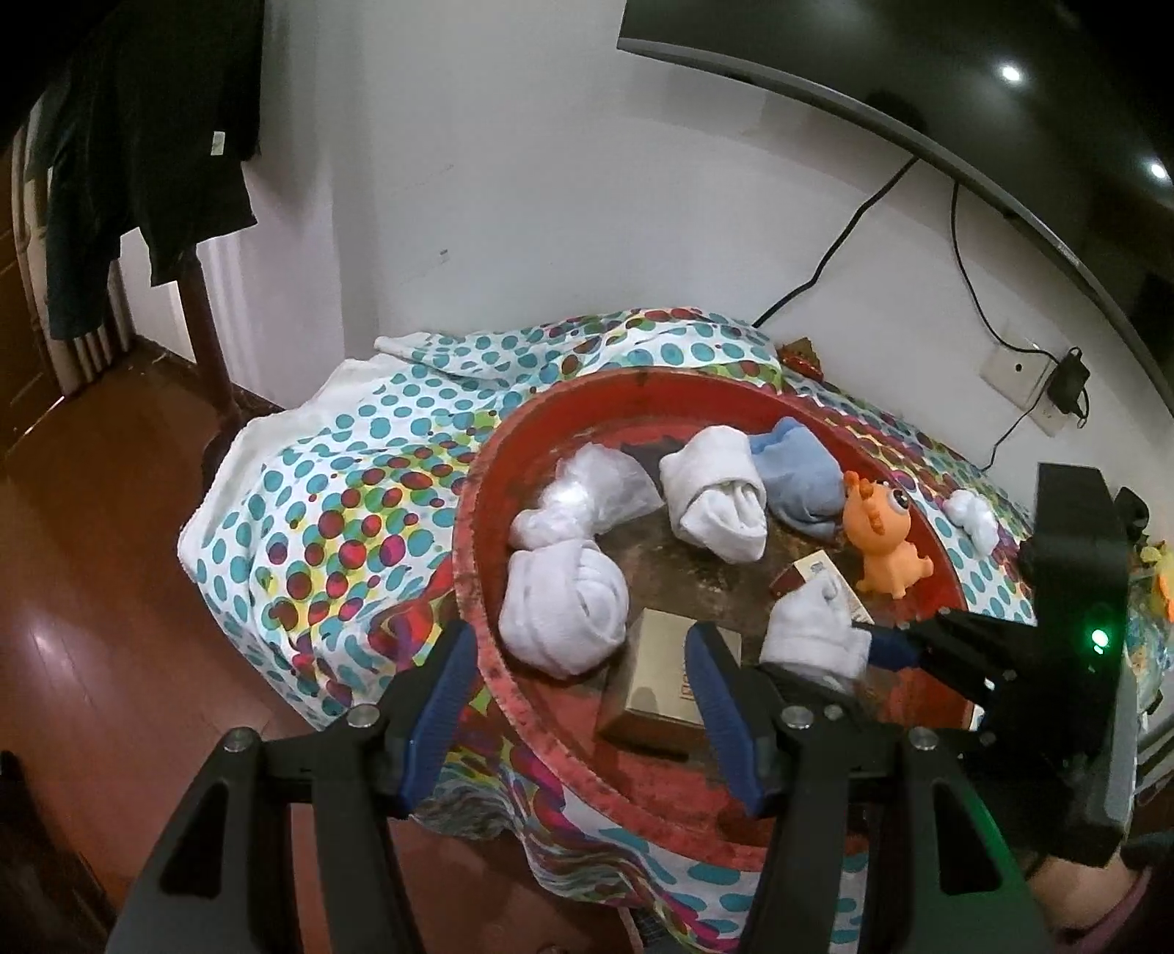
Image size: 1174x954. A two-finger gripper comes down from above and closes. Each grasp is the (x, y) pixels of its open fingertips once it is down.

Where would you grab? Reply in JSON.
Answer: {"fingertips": [[645, 495], [769, 506]]}

